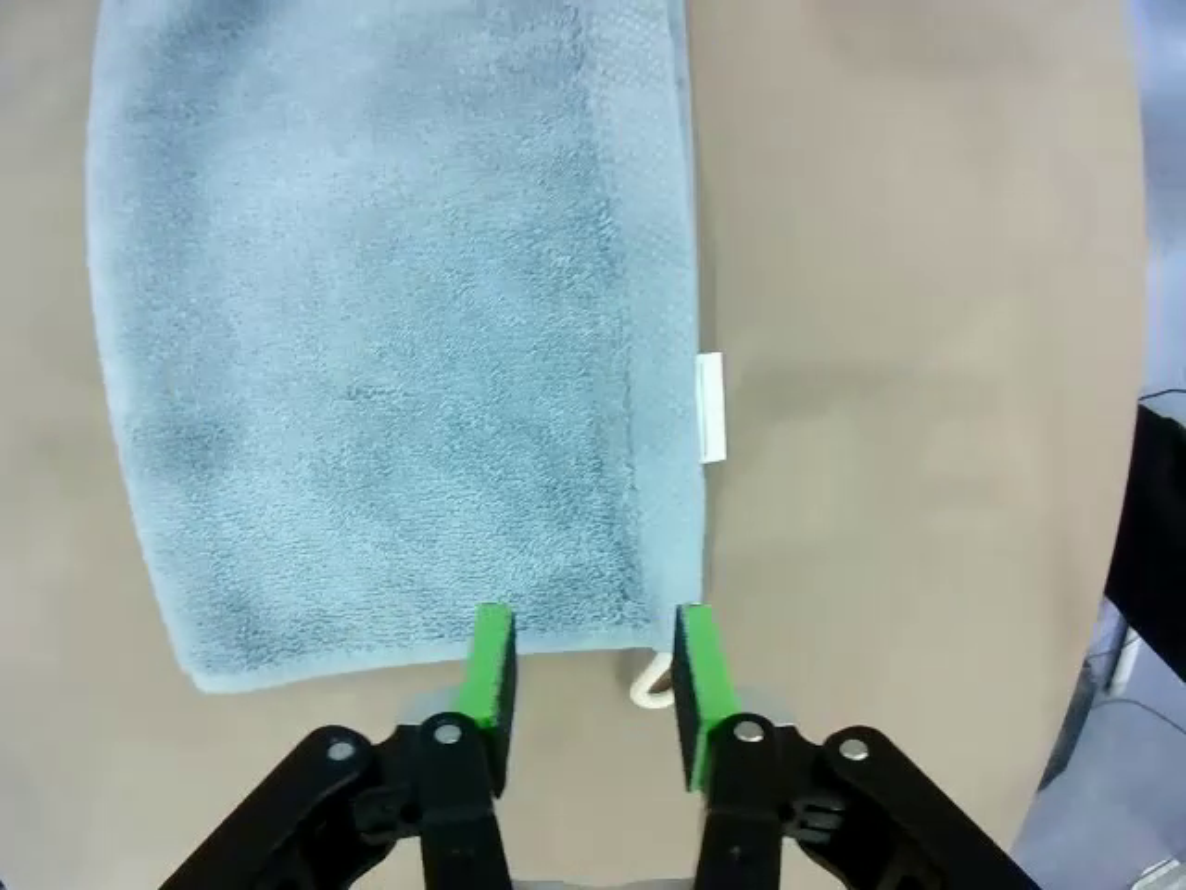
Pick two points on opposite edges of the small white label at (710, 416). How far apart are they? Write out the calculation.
Real size ~ 3.0 cm
Endpoints: (707, 355), (713, 460)
Size in pixels = sqrt((713 - 707)**2 + (460 - 355)**2) = 105 px
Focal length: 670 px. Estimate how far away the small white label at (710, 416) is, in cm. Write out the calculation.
Distance = focal length * real size / size in pixels = 670 * 3.0 / 105 = 19.1 cm
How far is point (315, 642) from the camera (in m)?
0.195
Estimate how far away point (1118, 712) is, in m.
1.341
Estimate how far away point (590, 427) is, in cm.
18.4
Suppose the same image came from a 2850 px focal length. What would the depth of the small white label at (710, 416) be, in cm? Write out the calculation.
Distance = focal length * real size / size in pixels = 2850 * 3.0 / 105 = 81.4 cm
